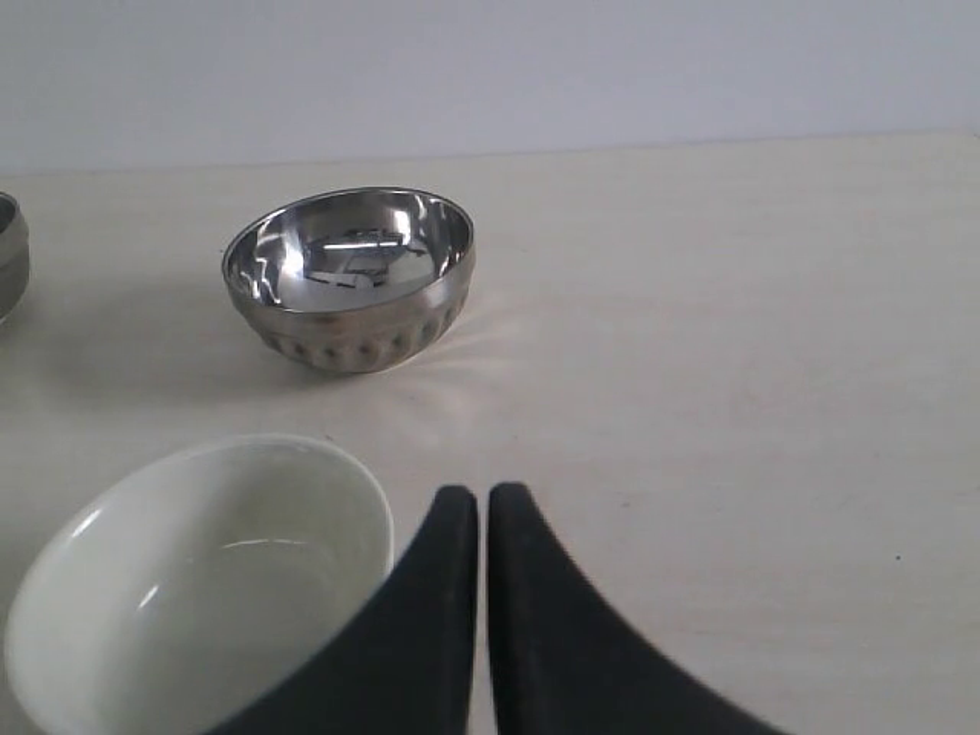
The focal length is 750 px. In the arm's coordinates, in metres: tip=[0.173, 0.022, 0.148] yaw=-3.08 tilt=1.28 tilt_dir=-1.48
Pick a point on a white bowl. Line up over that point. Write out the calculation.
White bowl: pixel (201, 582)
Where the gripper would land: below the picture
Offset right in the picture ≈ -0.126 m
Offset up in the picture ≈ 0.110 m
Picture right, in the arm's axes = (cos(yaw), sin(yaw)) = (cos(-3.08), sin(-3.08)) = (-0.998, -0.062)
Picture up, in the arm's axes = (-sin(yaw), cos(yaw)) = (0.062, -0.998)
Move = offset right × picture right + offset up × picture up = -0.126 × (-0.998, -0.062) + 0.110 × (0.062, -0.998) = (0.133, -0.102) m
Target = tip + move = (0.173, 0.022) + (0.133, -0.102) = (0.306, -0.080) m
Distance to move = √(0.133² + (-0.102)²) = 0.168 m
Lined up already (within 0.02 m)? 0.168 ≥ 0.02, so no
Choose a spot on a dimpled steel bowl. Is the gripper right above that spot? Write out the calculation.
Dimpled steel bowl: pixel (349, 276)
Where the gripper would land: below the picture
Offset right in the picture ≈ -0.088 m
Offset up in the picture ≈ 0.297 m
Picture right, in the arm's axes = (cos(yaw), sin(yaw)) = (cos(-3.08), sin(-3.08)) = (-0.998, -0.062)
Picture up, in the arm's axes = (-sin(yaw), cos(yaw)) = (0.062, -0.998)
Move = offset right × picture right + offset up × picture up = -0.088 × (-0.998, -0.062) + 0.297 × (0.062, -0.998) = (0.106, -0.291) m
Target = tip + move = (0.173, 0.022) + (0.106, -0.291) = (0.279, -0.269) m
Distance to move = √(0.106² + (-0.291)²) = 0.310 m
Lined up (within 0.02 m)? 0.310 ≥ 0.02, so no
